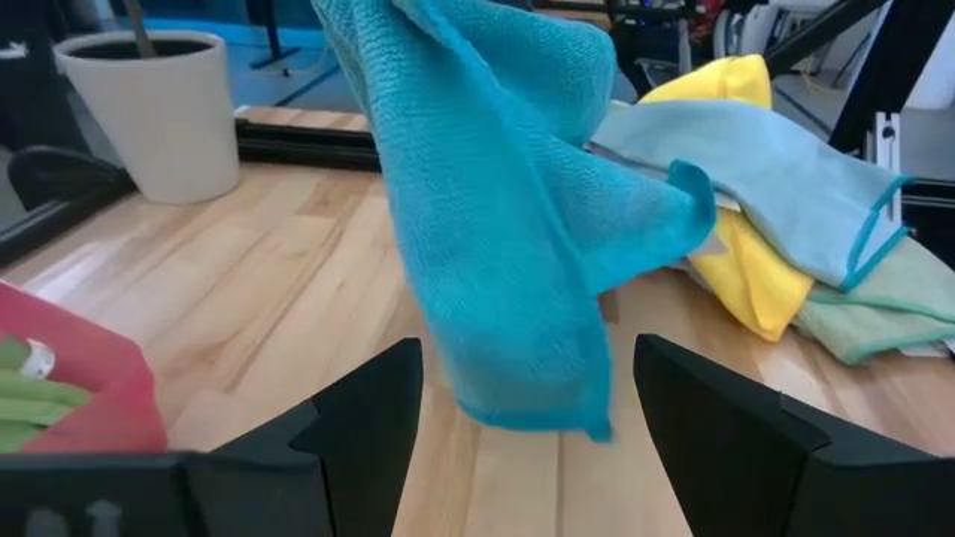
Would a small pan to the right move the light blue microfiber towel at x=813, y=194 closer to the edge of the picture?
no
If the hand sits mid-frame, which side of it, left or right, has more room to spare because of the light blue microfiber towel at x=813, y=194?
left
